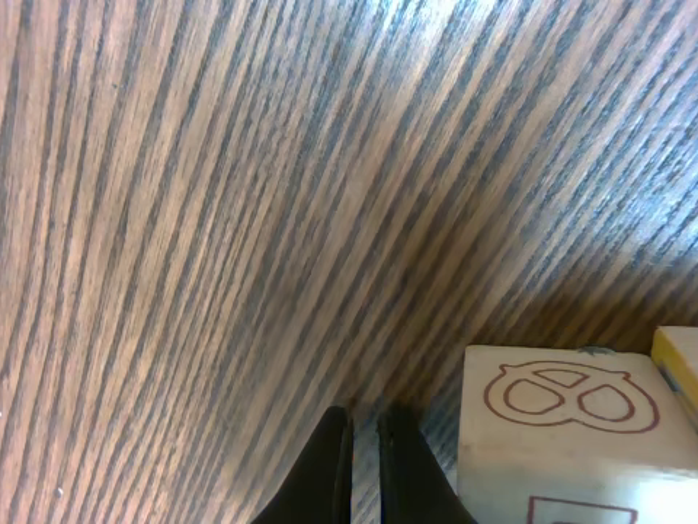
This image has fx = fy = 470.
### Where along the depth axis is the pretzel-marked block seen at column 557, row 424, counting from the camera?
Roughly 6.2 centimetres

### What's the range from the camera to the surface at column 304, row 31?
Roughly 7.5 centimetres

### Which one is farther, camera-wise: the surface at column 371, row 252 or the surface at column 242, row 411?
The surface at column 242, row 411

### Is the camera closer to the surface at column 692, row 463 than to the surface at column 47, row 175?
Yes

